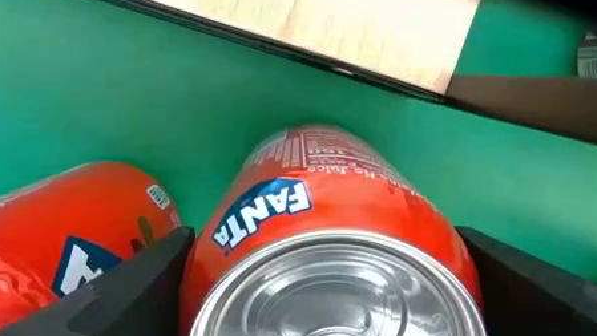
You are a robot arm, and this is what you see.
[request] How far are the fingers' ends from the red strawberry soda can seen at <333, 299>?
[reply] Approx. 0.035m
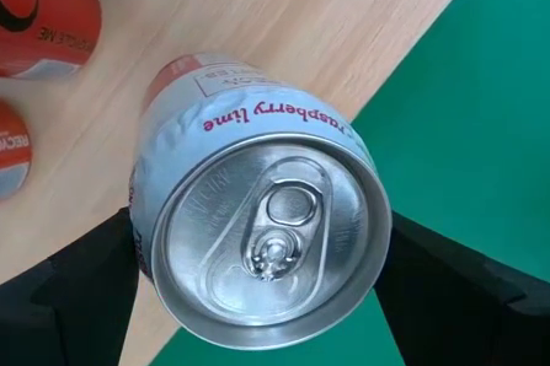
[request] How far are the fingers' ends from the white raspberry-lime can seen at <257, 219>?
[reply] Approx. 0.023m
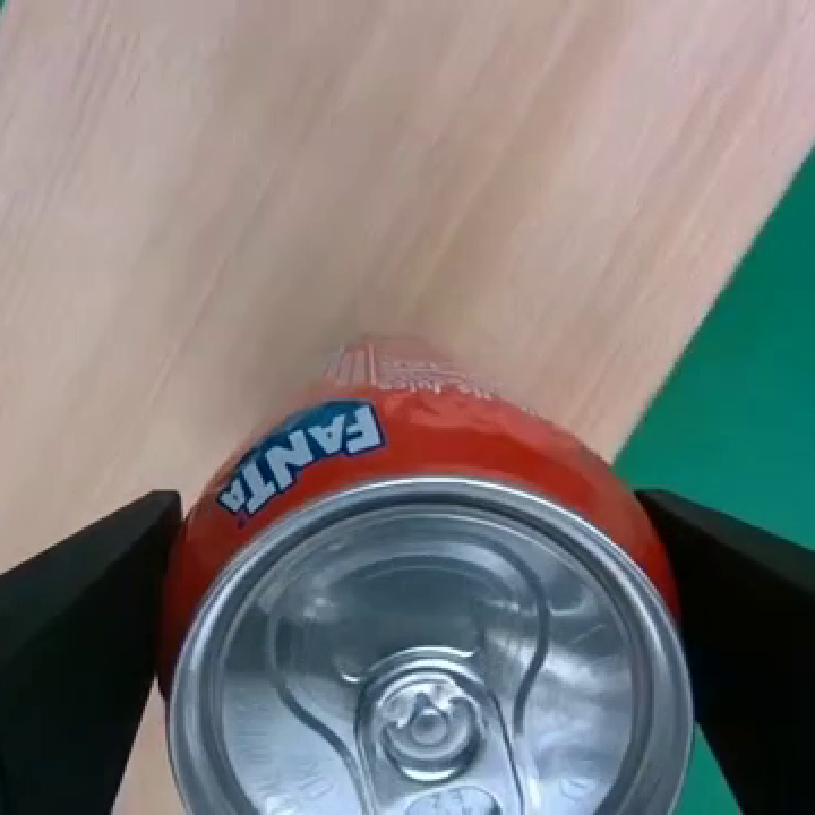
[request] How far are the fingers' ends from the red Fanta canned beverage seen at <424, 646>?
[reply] Approx. 0.033m
